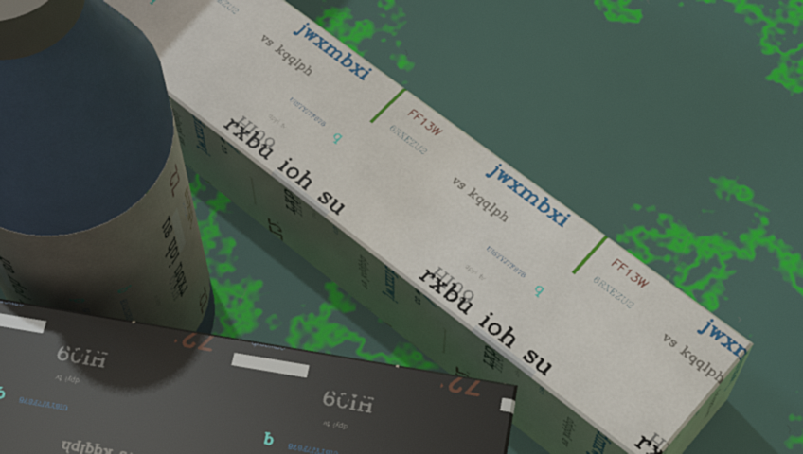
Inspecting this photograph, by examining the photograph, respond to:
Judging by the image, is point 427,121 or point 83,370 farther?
point 427,121

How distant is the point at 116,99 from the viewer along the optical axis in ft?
1.131

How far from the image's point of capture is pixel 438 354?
1.466 ft

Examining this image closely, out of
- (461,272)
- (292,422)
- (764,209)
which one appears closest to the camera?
(292,422)

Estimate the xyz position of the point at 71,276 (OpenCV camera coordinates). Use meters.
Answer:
(-0.076, 0.011, 0.381)

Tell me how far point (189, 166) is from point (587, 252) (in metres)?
0.124

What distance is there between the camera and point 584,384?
0.410 meters

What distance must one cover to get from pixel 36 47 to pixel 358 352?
0.534 ft

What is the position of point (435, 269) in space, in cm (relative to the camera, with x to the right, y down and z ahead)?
(0.9, 1.1, 42.5)

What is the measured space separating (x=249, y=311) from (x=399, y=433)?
0.111m

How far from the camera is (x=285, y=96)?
0.449m

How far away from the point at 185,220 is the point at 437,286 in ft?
0.221

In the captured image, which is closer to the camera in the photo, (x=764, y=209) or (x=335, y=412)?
(x=335, y=412)

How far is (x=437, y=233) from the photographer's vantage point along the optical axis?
43.0 cm

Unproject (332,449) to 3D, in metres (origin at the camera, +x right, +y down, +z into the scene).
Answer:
(-0.015, 0.048, 0.359)

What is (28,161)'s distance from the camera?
0.342 meters

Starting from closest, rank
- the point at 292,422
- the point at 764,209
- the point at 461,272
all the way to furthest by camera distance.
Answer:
the point at 292,422 → the point at 461,272 → the point at 764,209

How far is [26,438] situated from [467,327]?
116mm

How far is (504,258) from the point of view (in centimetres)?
42.6

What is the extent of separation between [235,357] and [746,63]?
0.208m

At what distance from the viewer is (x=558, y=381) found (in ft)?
1.347

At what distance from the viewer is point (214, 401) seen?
0.364 metres
